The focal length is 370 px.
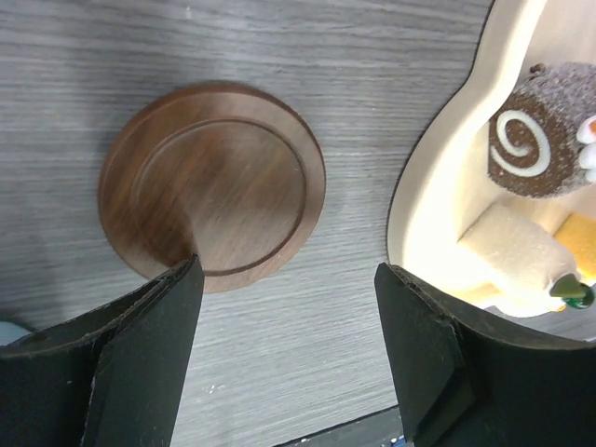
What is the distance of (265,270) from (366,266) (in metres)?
0.064

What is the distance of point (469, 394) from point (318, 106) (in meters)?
0.113

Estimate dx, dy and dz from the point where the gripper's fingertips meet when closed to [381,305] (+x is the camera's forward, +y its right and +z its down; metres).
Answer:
(-0.010, 0.035, 0.012)

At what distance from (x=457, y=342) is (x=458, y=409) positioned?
14 mm

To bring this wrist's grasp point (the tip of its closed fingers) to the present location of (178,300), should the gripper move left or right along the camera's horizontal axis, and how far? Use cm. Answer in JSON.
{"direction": "left", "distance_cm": 3.5}

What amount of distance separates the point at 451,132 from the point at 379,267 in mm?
73

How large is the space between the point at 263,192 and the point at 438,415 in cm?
9.9

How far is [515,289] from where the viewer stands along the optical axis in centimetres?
20.1

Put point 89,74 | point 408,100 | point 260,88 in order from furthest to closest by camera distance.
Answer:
point 408,100 → point 260,88 → point 89,74

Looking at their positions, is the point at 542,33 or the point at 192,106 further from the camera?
the point at 542,33

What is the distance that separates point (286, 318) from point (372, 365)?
3.85 inches

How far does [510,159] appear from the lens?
7.12 inches

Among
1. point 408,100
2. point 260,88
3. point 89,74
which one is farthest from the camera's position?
point 408,100

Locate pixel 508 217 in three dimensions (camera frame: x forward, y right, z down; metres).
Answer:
(0.206, 0.119, -0.005)

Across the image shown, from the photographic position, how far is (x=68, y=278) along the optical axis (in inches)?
5.58

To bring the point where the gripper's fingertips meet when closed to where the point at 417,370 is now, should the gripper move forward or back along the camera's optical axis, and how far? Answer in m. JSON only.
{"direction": "back", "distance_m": 0.048}

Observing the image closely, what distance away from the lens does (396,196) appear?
18.5cm

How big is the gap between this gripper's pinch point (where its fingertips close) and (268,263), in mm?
23

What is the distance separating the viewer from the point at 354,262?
0.657ft

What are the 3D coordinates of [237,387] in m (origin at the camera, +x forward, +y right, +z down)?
(0.216, -0.036, 0.096)

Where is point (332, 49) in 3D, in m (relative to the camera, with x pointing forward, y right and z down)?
(0.137, 0.013, -0.066)

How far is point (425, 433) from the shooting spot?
3.78 inches

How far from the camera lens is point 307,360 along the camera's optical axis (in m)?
0.229

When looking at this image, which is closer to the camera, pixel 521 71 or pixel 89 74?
pixel 89 74

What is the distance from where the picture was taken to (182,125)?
0.125 metres

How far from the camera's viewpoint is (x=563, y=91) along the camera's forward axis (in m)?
0.150
